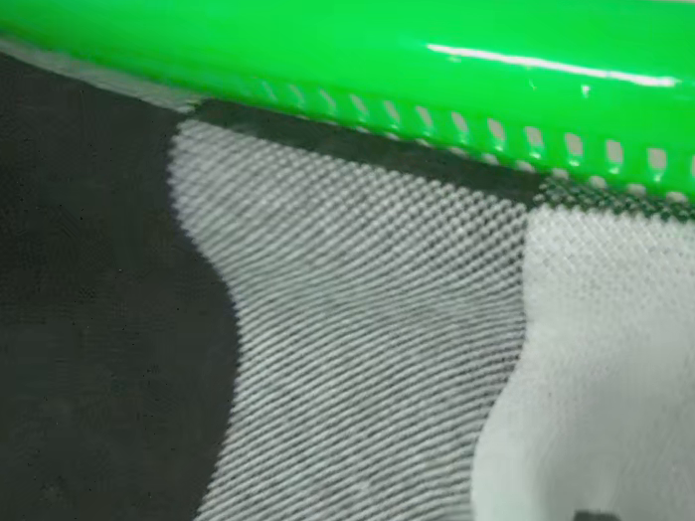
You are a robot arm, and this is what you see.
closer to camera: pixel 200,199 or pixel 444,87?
Pixel 444,87
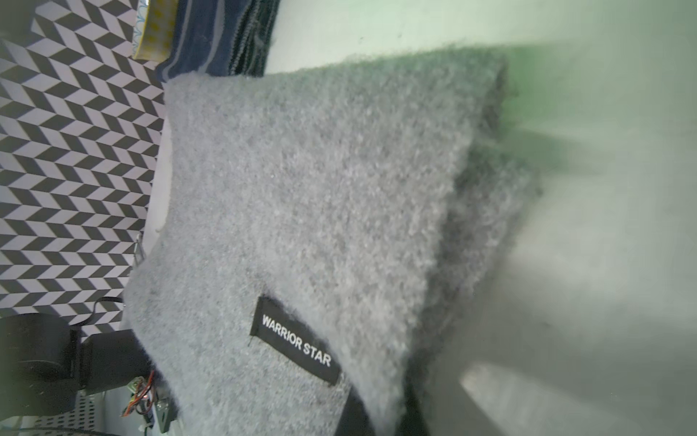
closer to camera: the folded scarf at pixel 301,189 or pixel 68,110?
The folded scarf at pixel 301,189
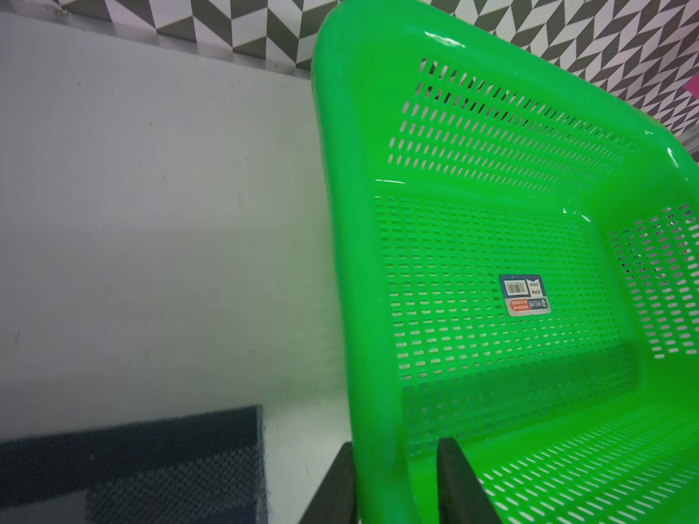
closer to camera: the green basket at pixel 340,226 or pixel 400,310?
The green basket at pixel 340,226
